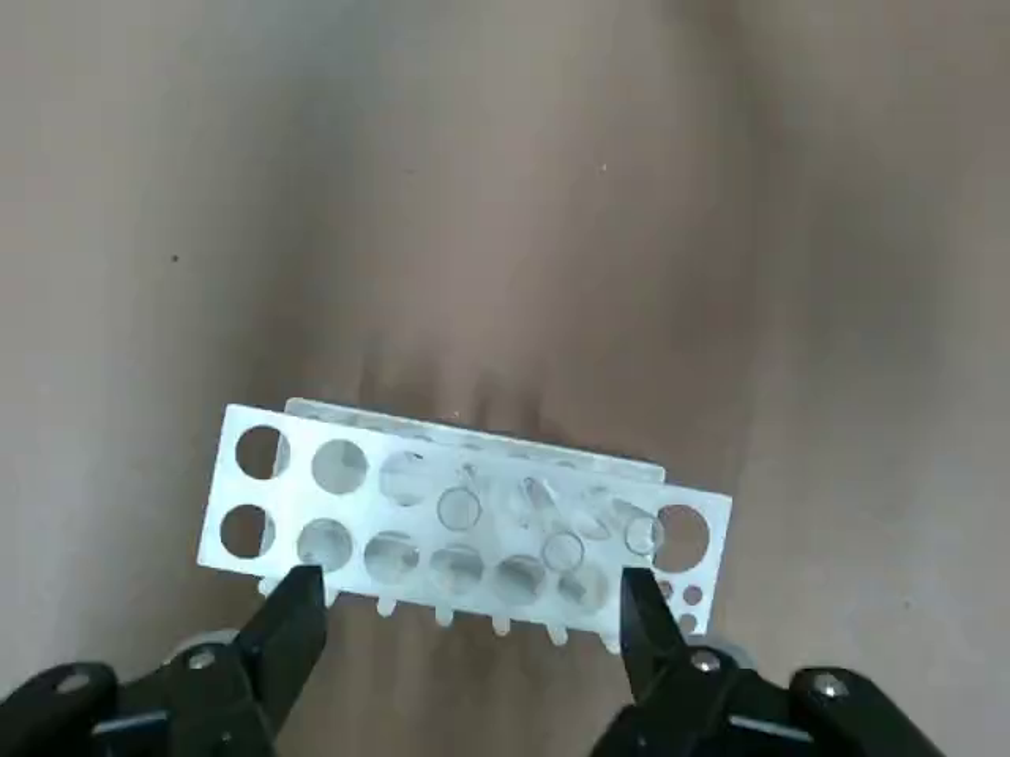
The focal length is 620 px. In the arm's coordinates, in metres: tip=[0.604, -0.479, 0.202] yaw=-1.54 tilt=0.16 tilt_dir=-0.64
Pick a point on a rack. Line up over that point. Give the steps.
Rack: pixel (251, 491)
Going straight down, the gripper lands at: (467, 506)
Error right in the picture ≈ -0.090 m
Error up in the picture ≈ 0.008 m
Picture right, in the arm's axes = (cos(yaw), sin(yaw)) = (cos(-1.54), sin(-1.54)) = (0.031, -1.000)
Picture up, in the arm's axes = (-sin(yaw), cos(yaw)) = (1.000, 0.031)
Move = error right × picture right + error up × picture up = -0.090 × (0.031, -1.000) + 0.008 × (1.000, 0.031) = (0.005, 0.090) m
Target = tip + move = (0.604, -0.479) + (0.005, 0.090) = (0.609, -0.389) m
Length of the move = √(0.005² + 0.090²) = 0.090 m
Lined up already (within 0.02 m)? 0.090 ≥ 0.02, so no
